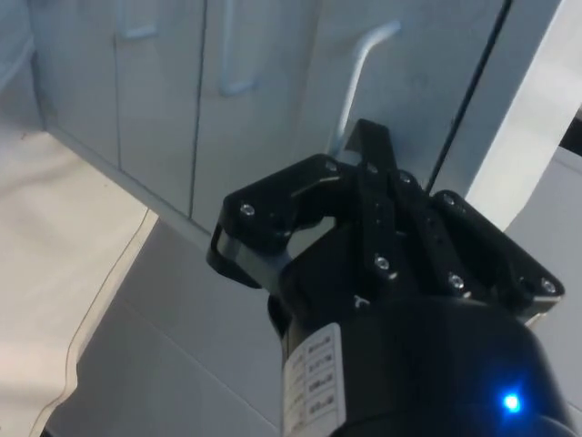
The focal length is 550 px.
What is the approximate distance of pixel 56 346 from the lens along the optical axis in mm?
638

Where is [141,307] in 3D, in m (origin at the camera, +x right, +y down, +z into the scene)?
(-0.382, 0.199, 1.401)

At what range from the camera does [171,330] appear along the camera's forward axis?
136.0 centimetres

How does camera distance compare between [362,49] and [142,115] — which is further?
[142,115]

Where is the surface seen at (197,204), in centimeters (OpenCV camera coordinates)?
(-6.7, -1.7, 38.7)

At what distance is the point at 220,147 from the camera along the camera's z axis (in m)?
0.345

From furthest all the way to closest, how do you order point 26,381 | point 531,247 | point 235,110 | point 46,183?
point 531,247 > point 26,381 > point 46,183 > point 235,110

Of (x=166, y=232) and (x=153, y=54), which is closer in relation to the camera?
(x=153, y=54)

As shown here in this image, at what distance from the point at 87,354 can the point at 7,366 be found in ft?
3.131

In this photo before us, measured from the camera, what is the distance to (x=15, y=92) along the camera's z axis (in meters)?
0.431

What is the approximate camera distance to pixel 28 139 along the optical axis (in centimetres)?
46.6

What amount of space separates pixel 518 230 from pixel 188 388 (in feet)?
2.717

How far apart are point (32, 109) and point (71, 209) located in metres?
0.124

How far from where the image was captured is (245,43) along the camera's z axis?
29.5cm

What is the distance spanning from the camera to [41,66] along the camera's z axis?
1.440 feet

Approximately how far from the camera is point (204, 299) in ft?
4.308

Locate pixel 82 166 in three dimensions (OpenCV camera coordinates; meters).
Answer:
(-0.200, -0.059, 0.529)

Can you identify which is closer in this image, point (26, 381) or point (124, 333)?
point (26, 381)

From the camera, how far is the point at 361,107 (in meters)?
0.260

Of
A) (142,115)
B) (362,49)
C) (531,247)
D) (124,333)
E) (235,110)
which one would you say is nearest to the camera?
(362,49)

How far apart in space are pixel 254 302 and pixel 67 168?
2.544ft

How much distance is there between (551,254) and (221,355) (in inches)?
29.16

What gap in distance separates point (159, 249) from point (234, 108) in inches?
43.29
